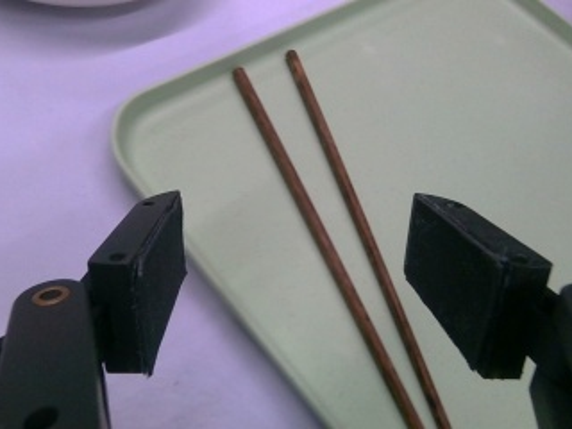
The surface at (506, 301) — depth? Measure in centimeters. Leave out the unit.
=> 7.5
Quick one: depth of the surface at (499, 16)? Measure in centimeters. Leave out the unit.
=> 34.1
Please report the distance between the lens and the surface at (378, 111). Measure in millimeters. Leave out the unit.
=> 243
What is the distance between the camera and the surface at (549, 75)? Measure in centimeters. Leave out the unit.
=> 32.1
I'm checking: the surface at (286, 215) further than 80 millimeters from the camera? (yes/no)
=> yes
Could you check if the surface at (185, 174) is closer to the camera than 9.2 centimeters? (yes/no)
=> no
